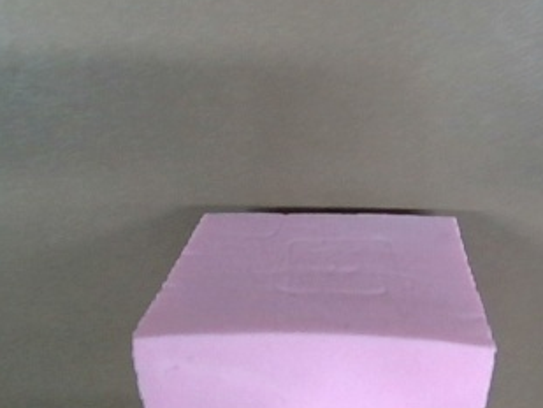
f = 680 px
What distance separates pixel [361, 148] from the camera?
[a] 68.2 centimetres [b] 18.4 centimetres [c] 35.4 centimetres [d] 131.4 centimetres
b
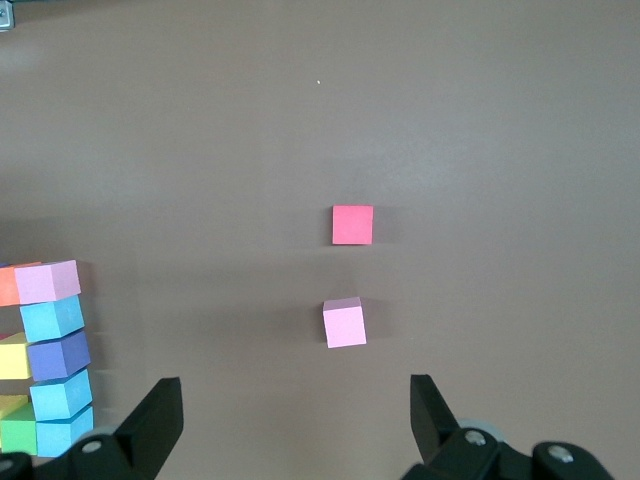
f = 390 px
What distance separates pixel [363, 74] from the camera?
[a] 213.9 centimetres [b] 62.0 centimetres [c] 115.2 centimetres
b
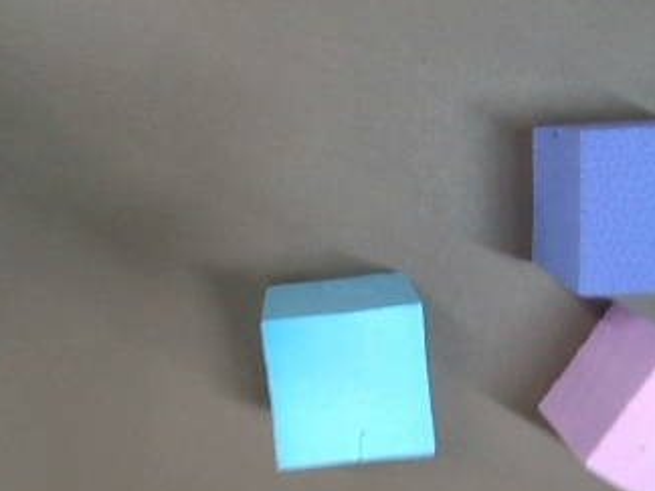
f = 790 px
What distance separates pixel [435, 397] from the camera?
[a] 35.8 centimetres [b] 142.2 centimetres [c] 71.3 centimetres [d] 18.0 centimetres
a
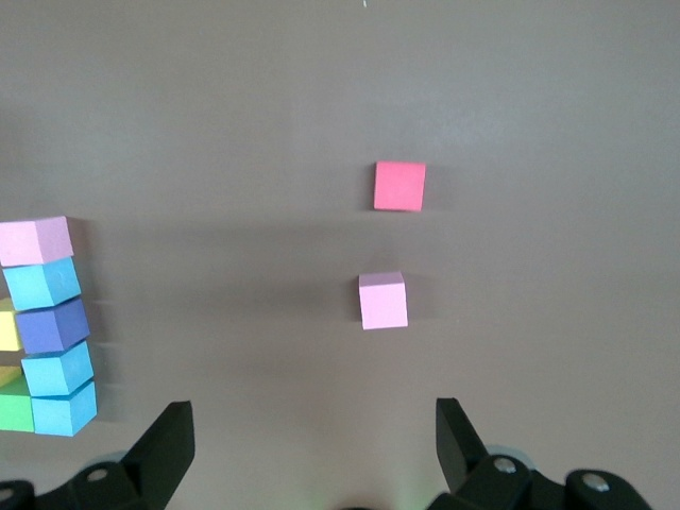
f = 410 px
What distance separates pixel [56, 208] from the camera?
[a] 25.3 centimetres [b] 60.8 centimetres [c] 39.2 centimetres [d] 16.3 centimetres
b
